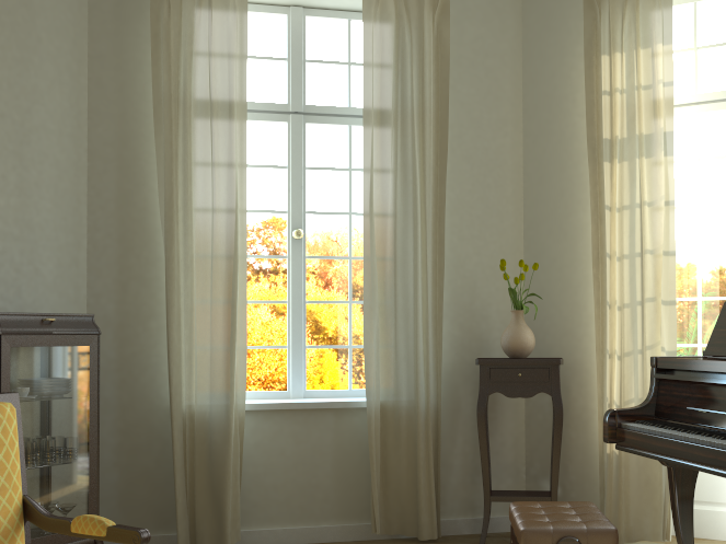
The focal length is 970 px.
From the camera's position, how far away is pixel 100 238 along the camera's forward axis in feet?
19.0

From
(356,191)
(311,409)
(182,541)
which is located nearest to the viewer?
(182,541)

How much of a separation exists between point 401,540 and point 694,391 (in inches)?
95.2

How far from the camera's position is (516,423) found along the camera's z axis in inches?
243

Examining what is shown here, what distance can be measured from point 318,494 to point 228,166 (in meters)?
2.04

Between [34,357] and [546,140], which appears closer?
[34,357]

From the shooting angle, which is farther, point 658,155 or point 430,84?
point 430,84

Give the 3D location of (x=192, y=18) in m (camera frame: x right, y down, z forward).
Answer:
(-0.99, -1.48, 5.81)

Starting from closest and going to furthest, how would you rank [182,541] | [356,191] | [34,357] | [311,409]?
[34,357] < [182,541] < [311,409] < [356,191]

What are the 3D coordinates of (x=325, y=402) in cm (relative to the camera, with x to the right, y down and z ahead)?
(-23, 79, 592)

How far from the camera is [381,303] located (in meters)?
5.96

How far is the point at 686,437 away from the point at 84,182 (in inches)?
146

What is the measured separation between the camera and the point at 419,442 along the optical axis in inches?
229

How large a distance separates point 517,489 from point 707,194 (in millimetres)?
2221

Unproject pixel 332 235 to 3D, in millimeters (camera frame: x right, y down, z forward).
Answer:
(-197, -234, 6368)

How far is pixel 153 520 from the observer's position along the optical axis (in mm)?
5743

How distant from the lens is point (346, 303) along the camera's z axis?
635cm

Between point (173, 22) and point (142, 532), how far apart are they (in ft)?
12.1

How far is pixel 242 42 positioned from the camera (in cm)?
585

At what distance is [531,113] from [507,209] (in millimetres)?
646

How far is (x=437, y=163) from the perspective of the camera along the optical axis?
605 cm

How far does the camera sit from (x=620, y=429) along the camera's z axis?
4.40m

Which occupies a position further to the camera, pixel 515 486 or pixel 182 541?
pixel 515 486
